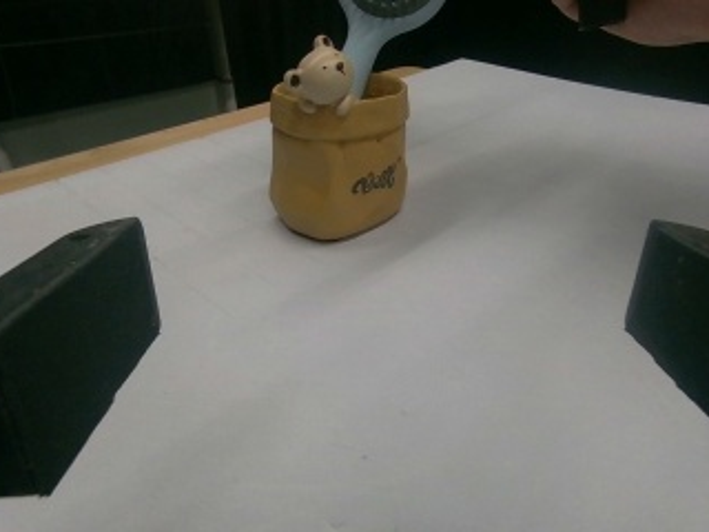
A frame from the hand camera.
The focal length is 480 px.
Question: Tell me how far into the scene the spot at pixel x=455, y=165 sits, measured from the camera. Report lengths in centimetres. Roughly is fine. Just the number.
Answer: 37

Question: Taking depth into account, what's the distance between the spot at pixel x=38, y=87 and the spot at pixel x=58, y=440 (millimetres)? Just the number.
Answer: 1723

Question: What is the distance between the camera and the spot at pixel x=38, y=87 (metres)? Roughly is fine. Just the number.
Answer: 1.44

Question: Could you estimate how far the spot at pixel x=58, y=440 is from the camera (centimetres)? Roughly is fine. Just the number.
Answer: 7

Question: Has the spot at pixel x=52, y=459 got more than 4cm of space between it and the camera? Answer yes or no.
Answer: Yes.

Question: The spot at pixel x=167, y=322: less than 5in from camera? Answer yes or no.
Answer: No.

